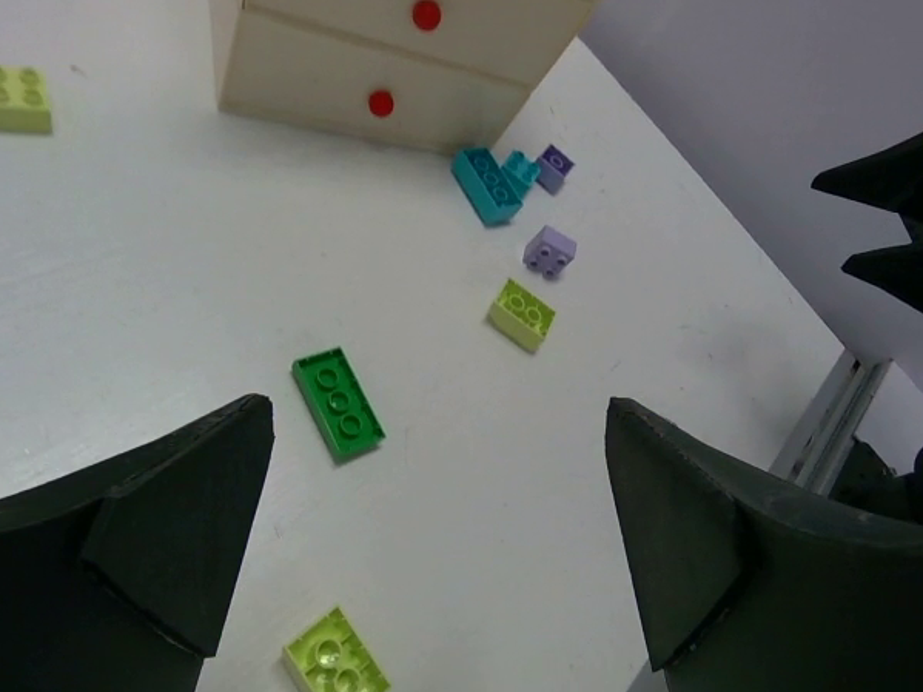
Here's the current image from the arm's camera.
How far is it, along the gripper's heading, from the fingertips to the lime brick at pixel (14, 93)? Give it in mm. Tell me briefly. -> Around 247 millimeters forward.
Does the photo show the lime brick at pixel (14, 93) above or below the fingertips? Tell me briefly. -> The lime brick at pixel (14, 93) appears above the fingertips in the photo.
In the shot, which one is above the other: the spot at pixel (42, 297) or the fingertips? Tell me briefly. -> The spot at pixel (42, 297) appears above the fingertips in the shot.
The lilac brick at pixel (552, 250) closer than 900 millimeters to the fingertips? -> Yes.
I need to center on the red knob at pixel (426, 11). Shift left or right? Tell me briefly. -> Looks like left.
